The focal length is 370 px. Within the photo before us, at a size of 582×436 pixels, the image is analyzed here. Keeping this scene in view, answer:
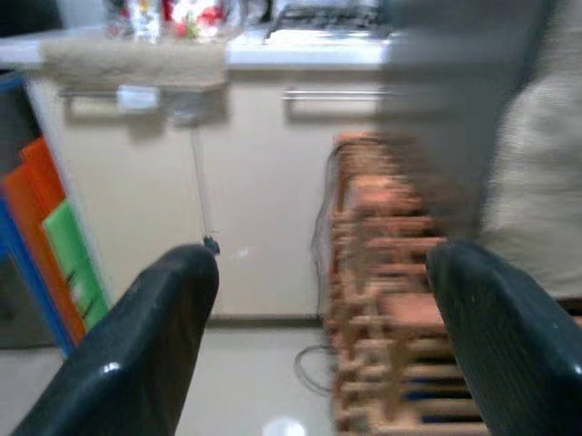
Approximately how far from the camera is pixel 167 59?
2.154 feet

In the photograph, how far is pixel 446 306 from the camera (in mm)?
93

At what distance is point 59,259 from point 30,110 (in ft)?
1.075

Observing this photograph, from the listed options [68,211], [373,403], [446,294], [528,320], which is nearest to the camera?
[528,320]

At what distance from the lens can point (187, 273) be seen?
80 mm

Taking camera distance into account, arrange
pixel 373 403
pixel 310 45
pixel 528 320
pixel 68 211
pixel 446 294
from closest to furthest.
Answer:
pixel 528 320
pixel 446 294
pixel 373 403
pixel 310 45
pixel 68 211

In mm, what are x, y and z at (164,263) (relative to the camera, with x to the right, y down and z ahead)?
(-28, 10, 80)

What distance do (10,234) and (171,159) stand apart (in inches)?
14.43

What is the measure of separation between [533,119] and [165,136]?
65.6cm

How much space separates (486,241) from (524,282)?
294mm

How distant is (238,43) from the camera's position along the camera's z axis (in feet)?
2.230

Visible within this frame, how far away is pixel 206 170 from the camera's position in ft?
2.602

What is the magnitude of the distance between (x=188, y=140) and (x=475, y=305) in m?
0.746

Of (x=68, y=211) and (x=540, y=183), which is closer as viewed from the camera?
(x=540, y=183)

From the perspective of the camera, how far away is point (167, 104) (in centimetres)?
69.9

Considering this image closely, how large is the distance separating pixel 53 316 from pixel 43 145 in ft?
1.324

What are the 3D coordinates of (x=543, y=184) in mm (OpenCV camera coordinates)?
(199, -26, 295)

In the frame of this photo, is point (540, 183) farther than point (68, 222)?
No

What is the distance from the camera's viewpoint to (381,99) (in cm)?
68.0

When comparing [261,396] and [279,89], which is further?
[261,396]

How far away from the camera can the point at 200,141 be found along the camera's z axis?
29.84 inches

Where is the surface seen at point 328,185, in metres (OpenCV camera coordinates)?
(0.074, -0.069, 0.802)

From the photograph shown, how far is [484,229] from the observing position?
0.332m
